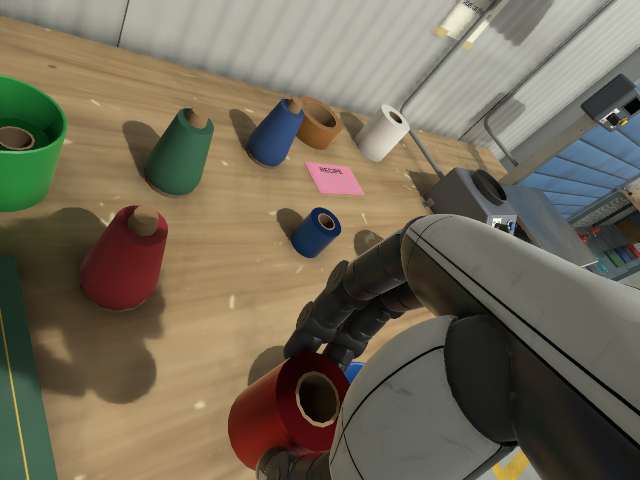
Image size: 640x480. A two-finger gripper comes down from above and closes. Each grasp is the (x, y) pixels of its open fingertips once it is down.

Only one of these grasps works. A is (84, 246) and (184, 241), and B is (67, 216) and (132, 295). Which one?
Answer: A

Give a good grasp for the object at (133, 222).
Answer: [[91, 228], [174, 256]]

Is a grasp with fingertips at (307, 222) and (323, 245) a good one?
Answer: No

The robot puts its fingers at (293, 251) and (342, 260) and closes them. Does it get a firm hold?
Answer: No

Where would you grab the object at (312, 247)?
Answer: [[297, 216], [333, 250]]

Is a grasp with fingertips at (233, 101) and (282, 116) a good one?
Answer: No

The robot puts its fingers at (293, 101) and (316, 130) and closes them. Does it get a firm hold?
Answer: No

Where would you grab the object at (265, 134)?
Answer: [[269, 101], [301, 134]]

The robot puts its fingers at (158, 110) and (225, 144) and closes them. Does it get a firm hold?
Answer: Yes

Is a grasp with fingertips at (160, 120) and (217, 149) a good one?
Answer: Yes

